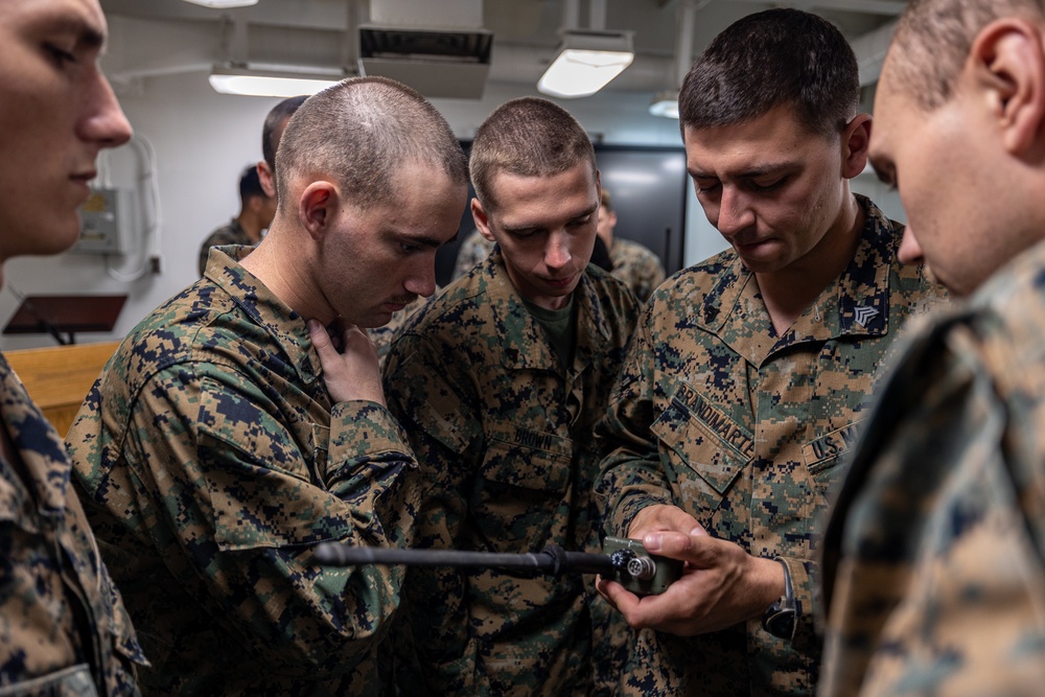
Q: Okay, point column 400, row 52 versus the wristwatch: which one's closer to the camera?
A: the wristwatch
Q: For this image, determine the depth of the electrical box on wall. Round it. Don't use digits.
A: four hundred fifteen centimetres
Q: Need depth of point column 791, row 156 from the camera. Round it. Don't use digits.
A: one hundred thirteen centimetres
Q: When you look at this picture and think about how far things are from the camera, which would you say is nearer, the ceiling light fixture at pixel column 271, row 82 or point column 1018, row 590?
A: point column 1018, row 590
Q: From this vantage point, how far off is point column 416, row 389? Round it. Don't use digits.
A: one hundred thirty-seven centimetres
